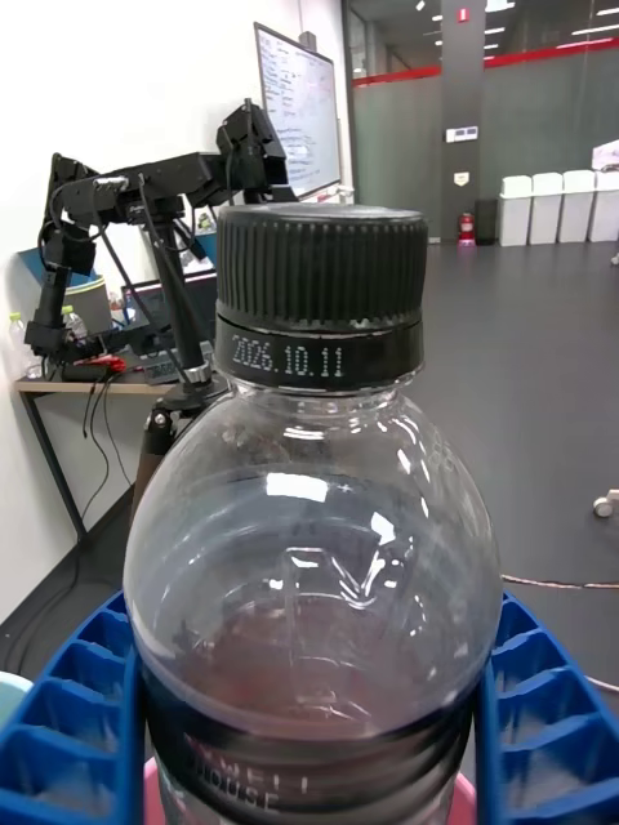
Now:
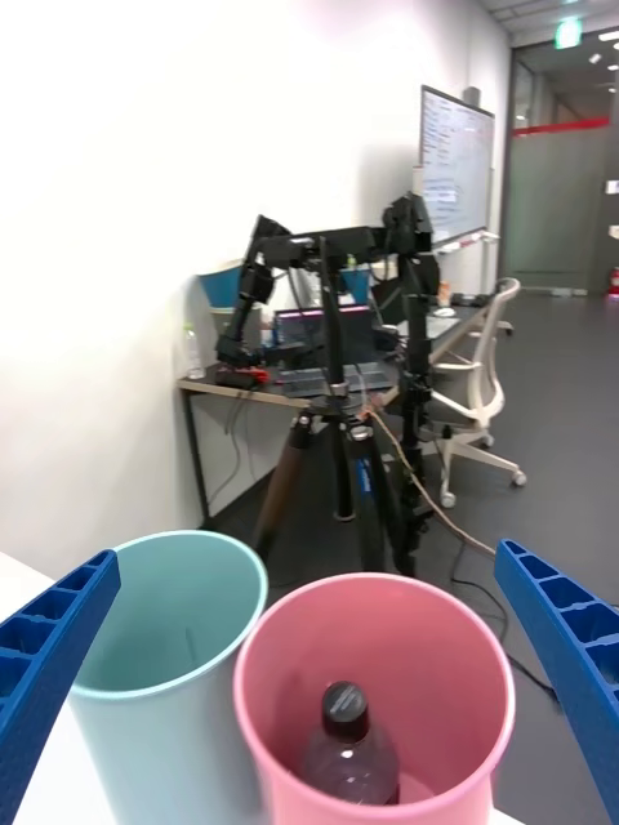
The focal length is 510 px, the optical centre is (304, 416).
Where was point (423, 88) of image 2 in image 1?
[256, 26]
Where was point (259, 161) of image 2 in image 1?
[75, 109]
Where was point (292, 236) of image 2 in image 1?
[99, 177]
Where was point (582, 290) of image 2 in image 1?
[435, 238]
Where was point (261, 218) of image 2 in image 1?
[57, 158]
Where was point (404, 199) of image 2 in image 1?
[242, 111]
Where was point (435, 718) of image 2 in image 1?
out of view
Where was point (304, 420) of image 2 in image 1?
[161, 419]
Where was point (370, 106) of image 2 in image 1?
[201, 47]
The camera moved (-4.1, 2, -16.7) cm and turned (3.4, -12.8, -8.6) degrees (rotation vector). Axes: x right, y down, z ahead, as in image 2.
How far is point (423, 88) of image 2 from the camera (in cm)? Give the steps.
Match in image 1: (256, 26)
Lens distortion: too large to triangulate
Depth by eye: about 276.7 cm
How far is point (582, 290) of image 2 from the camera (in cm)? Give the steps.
Match in image 1: (435, 238)
Lens distortion: small
Corrected for the turn = (435, 238) rotated by (-3.4, 12.8, 8.6) degrees = (588, 288)
Parallax in x = 588 - 582 = 6 px, too small to triangulate
Depth by eye: about 589.1 cm
